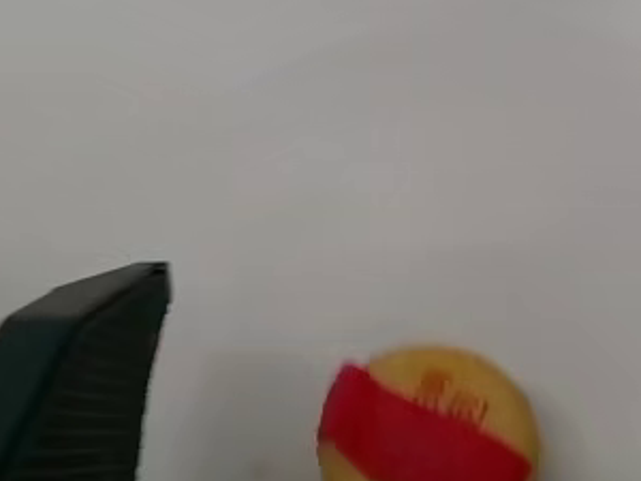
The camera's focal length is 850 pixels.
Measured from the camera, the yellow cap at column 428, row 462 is 10.7 centimetres away.
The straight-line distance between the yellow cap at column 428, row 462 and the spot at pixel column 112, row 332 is 4.5 centimetres.
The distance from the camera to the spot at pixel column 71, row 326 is 7.6 centimetres.
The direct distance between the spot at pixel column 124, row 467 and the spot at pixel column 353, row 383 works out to 3.8 centimetres.
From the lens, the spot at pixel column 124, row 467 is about 8.6 centimetres away.
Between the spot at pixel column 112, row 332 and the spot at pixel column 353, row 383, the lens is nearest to the spot at pixel column 112, row 332.
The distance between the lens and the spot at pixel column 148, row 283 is 9.5 centimetres.
